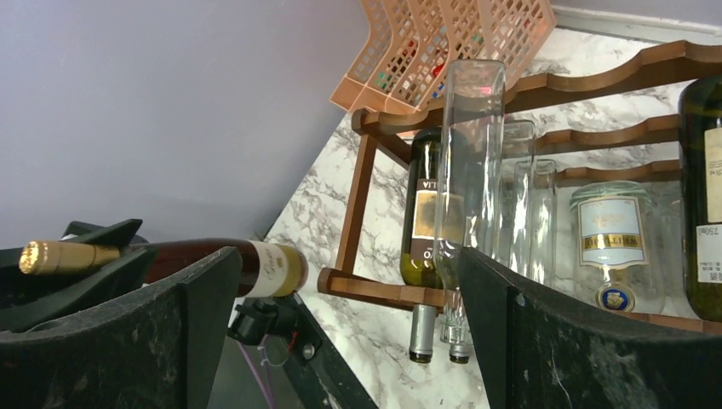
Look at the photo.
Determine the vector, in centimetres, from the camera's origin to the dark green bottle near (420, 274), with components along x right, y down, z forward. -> 6.8, 8.1, 44.3
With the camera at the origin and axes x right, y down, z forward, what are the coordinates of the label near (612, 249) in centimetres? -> 27.7, 4.7, 40.6
